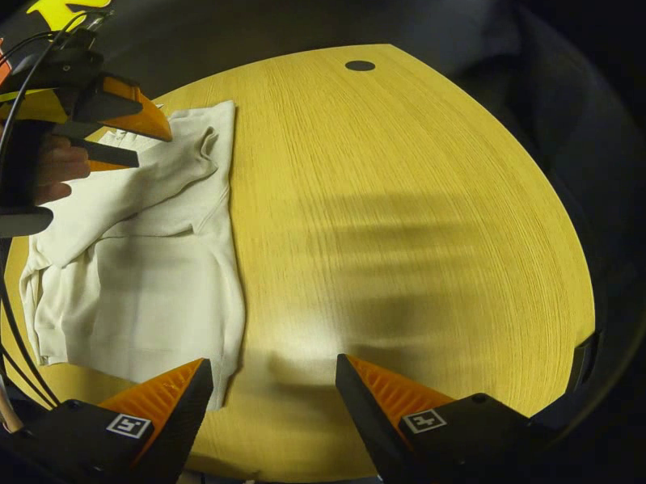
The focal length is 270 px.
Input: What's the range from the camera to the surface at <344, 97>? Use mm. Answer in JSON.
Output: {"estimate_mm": 334}
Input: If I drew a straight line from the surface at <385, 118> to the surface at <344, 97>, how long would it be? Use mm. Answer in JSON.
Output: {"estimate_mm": 82}
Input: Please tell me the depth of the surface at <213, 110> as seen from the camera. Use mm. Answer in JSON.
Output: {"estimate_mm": 336}
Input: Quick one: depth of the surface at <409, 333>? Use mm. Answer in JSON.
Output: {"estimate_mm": 196}
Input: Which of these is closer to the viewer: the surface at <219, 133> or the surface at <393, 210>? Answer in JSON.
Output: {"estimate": "surface at <393, 210>"}
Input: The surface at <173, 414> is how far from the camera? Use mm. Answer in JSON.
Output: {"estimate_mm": 69}
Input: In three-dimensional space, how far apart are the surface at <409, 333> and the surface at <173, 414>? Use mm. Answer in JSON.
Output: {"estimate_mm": 182}
